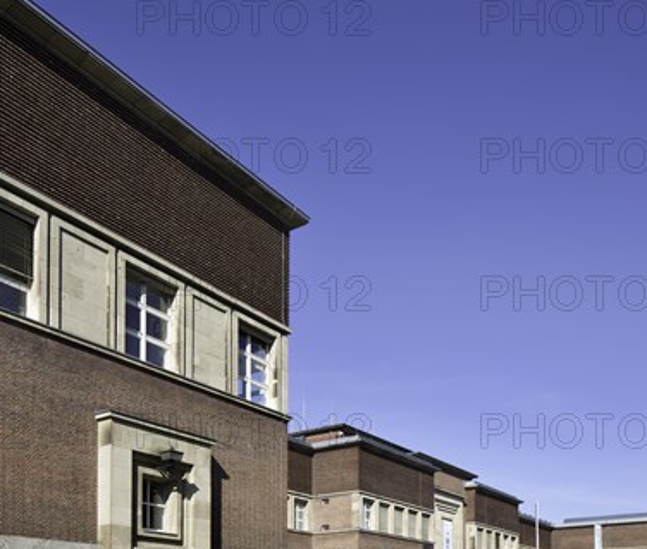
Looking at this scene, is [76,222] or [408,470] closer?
[76,222]

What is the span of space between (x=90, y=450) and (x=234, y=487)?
22.1 ft

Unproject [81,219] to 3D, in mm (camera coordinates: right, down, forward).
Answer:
(-5746, -1307, 25169)

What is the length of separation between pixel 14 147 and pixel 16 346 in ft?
14.6

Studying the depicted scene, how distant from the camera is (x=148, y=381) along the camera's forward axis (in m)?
26.8

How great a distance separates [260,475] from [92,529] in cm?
828

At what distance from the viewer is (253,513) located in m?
30.9

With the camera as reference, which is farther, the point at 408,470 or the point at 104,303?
the point at 408,470

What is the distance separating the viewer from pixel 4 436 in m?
21.9

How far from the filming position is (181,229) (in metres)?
29.3

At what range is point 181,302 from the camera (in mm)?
28770

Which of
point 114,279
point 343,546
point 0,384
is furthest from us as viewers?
point 343,546

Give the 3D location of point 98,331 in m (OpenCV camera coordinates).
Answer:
(-5.40, 1.37, 25.42)

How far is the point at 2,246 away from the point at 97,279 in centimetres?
304

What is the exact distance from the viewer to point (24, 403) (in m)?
22.6

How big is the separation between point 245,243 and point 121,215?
647cm

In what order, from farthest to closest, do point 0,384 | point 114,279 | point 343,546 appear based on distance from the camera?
point 343,546 → point 114,279 → point 0,384

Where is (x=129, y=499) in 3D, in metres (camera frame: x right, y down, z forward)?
(-4.56, 5.31, 24.82)

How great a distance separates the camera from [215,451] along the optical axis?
29369mm

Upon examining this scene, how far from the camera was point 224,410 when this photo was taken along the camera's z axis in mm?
30020

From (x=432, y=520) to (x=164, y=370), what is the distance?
42.9 metres

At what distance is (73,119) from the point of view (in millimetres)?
25621

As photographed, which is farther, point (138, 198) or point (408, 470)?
point (408, 470)
